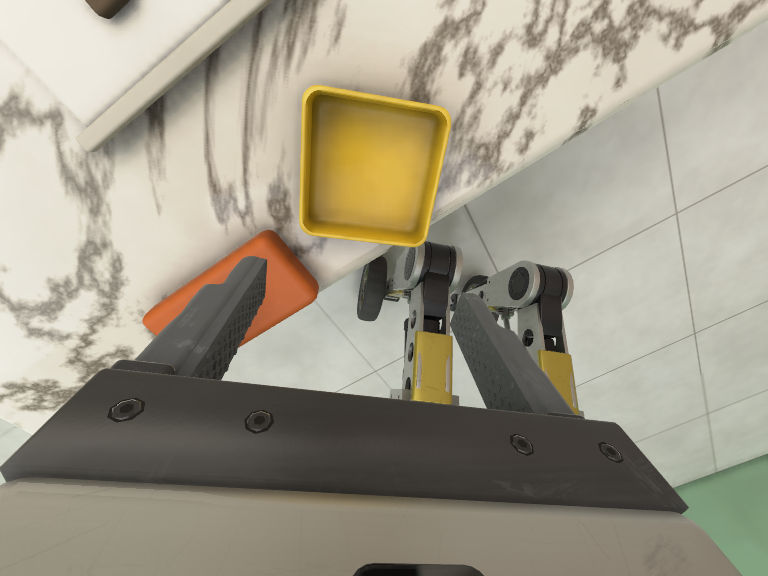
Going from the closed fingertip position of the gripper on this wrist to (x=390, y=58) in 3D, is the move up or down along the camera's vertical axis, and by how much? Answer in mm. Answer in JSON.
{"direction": "up", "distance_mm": 148}

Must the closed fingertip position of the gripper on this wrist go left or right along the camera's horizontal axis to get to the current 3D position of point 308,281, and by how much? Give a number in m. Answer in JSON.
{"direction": "left", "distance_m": 0.050}

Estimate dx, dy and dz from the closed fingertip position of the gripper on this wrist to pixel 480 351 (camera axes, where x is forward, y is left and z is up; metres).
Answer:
(-0.025, -0.048, -0.023)

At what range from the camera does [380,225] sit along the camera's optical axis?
0.246 meters

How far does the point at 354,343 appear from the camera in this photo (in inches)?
48.02

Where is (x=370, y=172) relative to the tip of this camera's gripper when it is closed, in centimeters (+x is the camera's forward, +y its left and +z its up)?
(7.6, 0.1, 8.6)

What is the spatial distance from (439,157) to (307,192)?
0.303 ft

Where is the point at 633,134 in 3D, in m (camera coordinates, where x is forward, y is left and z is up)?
(0.935, -0.737, 0.454)

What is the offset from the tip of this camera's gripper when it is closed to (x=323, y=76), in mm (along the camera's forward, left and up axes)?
(50, 30, 138)

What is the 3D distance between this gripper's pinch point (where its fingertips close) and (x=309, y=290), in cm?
10.4

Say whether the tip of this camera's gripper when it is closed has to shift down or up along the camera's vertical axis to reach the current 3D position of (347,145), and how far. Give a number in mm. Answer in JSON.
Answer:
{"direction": "up", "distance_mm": 102}

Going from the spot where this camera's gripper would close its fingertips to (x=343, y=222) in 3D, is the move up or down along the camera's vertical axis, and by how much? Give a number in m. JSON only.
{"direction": "up", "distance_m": 0.053}

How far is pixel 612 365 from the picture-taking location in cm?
137.2

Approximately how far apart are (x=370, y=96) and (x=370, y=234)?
0.087 metres

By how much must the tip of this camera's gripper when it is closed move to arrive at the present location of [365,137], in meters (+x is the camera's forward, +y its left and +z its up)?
(0.065, 0.004, 0.106)

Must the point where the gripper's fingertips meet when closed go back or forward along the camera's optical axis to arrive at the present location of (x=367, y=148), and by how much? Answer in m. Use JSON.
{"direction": "forward", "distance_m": 0.068}

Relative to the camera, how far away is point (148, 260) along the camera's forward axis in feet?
0.821

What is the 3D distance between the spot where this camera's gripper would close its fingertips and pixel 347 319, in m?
1.028

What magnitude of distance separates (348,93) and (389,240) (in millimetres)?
93

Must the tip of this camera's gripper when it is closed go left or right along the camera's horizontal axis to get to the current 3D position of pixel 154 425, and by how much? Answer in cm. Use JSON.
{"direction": "left", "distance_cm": 2.8}
